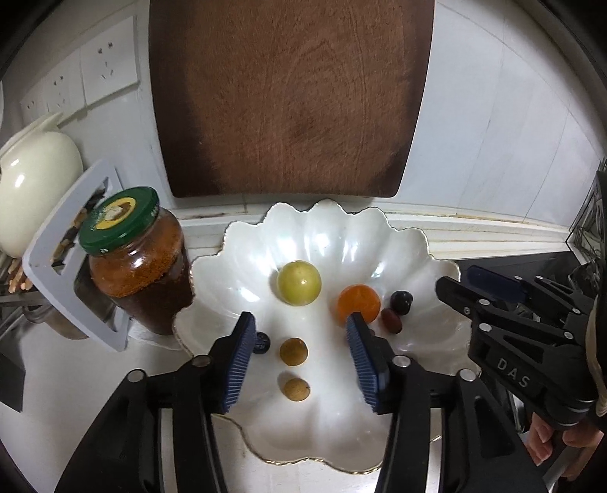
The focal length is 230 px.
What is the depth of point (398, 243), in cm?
27.4
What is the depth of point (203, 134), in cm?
19.1
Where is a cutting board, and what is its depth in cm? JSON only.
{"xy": [275, 96], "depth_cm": 17.3}
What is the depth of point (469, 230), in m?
0.34
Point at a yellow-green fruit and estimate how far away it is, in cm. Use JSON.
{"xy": [298, 283], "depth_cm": 23.1}
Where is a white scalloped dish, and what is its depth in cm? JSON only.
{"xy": [332, 427], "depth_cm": 15.8}
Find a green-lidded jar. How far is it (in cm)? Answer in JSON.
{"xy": [131, 240], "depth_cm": 14.0}
